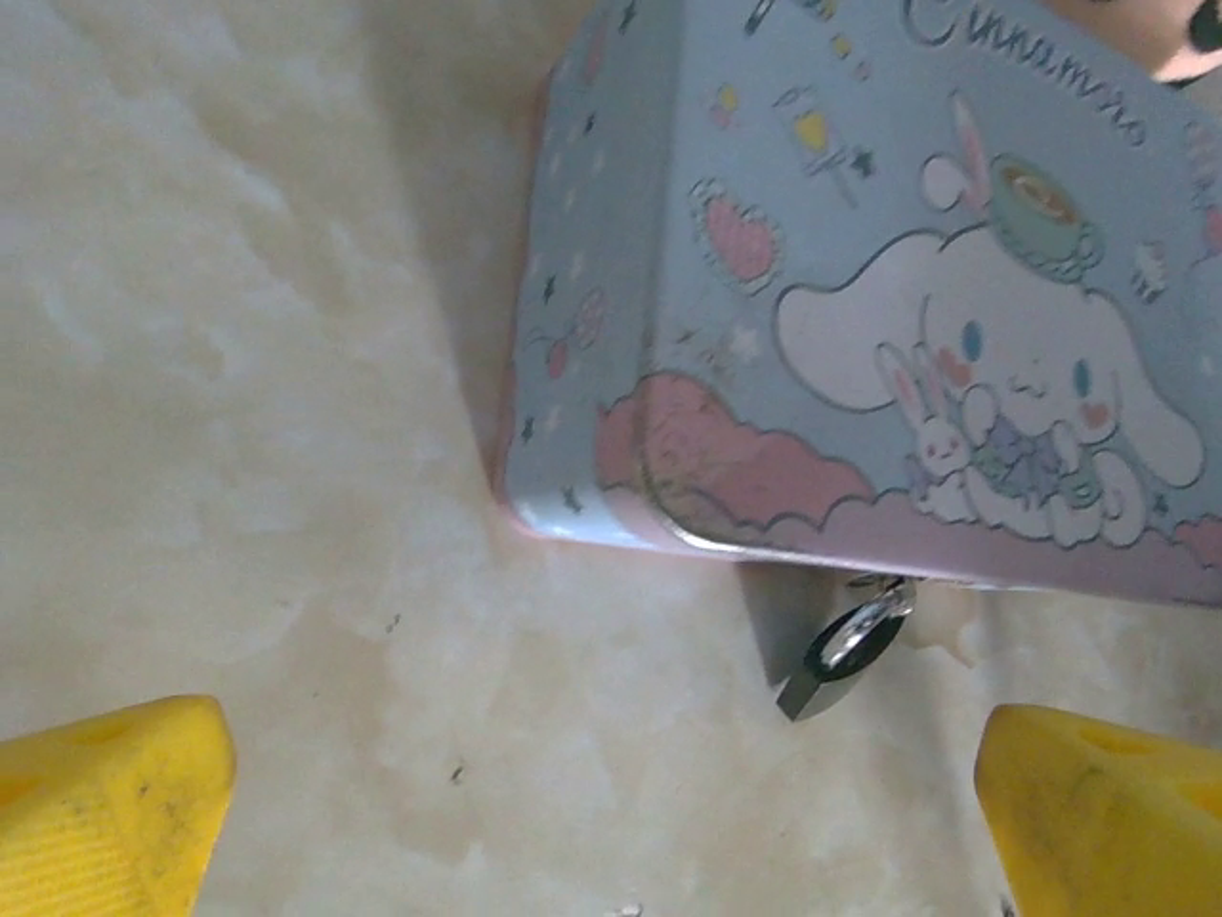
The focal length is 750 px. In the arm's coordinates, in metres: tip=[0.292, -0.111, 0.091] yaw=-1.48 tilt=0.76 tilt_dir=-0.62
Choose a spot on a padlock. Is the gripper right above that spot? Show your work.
Padlock: at (841, 650)
Going straight down, the gripper lands at: (421, 646)
Error right in the picture: about 0.088 m
Error up in the picture: about -0.003 m
Picture right, in the arm's axes = (cos(yaw), sin(yaw)) = (cos(-1.48), sin(-1.48)) = (0.091, -0.996)
Picture up, in the arm's axes = (-sin(yaw), cos(yaw)) = (0.996, 0.091)
Move = error right * picture right + error up * picture up = 0.088 * (0.091, -0.996) + (-0.003) * (0.996, 0.091) = (0.005, -0.088) m
Goal = tip + move = (0.292, -0.111) + (0.005, -0.088) = (0.297, -0.199) m
Length of the move = sqrt(0.005^2 + (-0.088)^2) = 0.088 m
Lined up (within 0.02 m)? 0.088 >= 0.02, so no
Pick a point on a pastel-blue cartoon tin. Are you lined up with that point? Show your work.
Pastel-blue cartoon tin: at (860, 323)
Going straight down, the gripper lands at: (421, 646)
Error right in the picture: about 0.054 m
Error up in the picture: about 0.061 m
Picture right, in the arm's axes = (cos(yaw), sin(yaw)) = (cos(-1.48), sin(-1.48)) = (0.091, -0.996)
Picture up, in the arm's axes = (-sin(yaw), cos(yaw)) = (0.996, 0.091)
Move = error right * picture right + error up * picture up = 0.054 * (0.091, -0.996) + 0.061 * (0.996, 0.091) = (0.066, -0.048) m
Goal = tip + move = (0.292, -0.111) + (0.066, -0.048) = (0.358, -0.159) m
Length of the move = sqrt(0.066^2 + (-0.048)^2) = 0.082 m
Lined up (within 0.02 m)? 0.082 >= 0.02, so no
